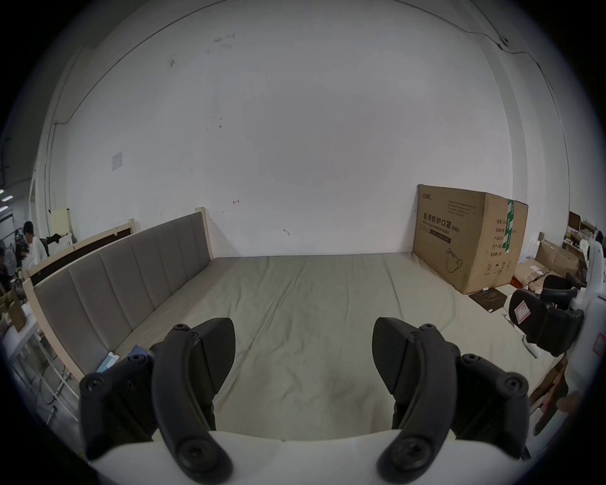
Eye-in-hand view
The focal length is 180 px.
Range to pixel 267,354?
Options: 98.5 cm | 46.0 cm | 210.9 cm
46.0 cm

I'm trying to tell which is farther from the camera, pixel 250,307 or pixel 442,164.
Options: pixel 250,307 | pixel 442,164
pixel 442,164

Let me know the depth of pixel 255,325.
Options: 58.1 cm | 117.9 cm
58.1 cm

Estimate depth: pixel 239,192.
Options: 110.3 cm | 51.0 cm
110.3 cm

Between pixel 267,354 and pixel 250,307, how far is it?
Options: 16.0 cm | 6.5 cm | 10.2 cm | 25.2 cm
25.2 cm

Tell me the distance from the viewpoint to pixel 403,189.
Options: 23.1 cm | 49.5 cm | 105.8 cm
105.8 cm

